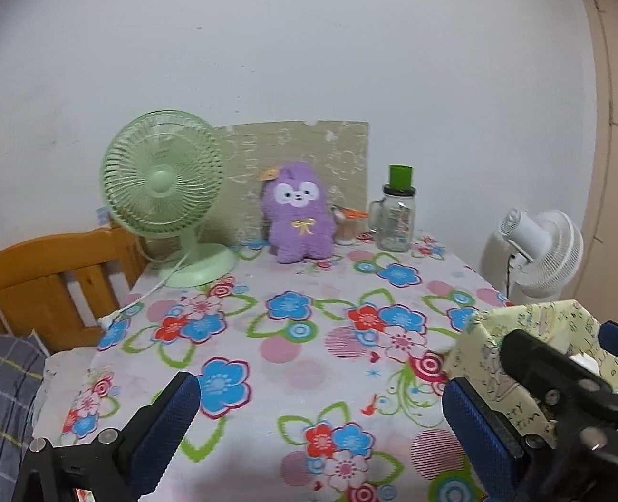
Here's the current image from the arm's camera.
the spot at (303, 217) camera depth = 58 cm.
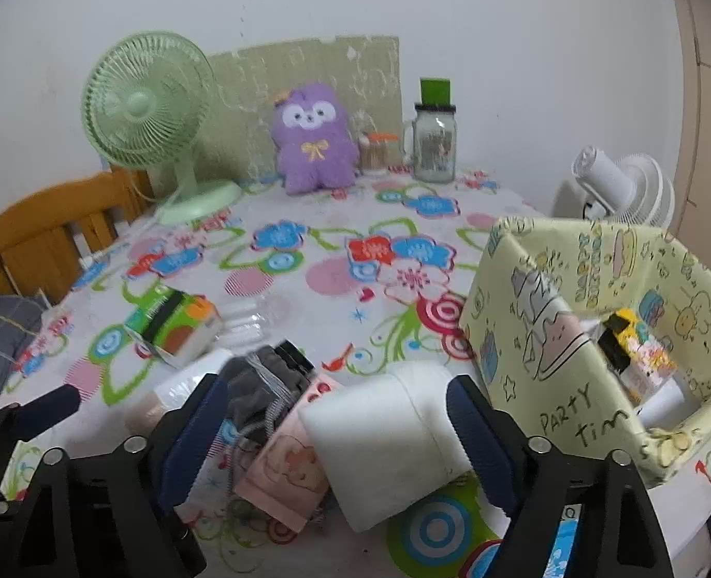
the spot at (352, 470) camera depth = 13 cm.
